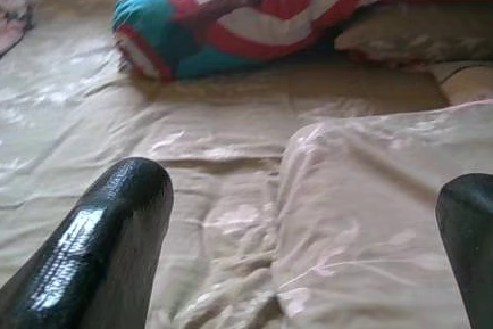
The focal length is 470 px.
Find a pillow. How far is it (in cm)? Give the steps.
Pixel: (402, 33)
Edge pixels: (445, 2), (446, 60)
Apparent size = sqrt((446 - 445)**2 + (60 - 2)**2) = 58 px
True size ~ 10.7 cm
Distance from the camera = focal length * true size / apparent size = 470 * 10.7 / 58 = 86.7 cm
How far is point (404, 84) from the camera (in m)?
0.887
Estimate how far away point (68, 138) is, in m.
0.802
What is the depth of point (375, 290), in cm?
40.6
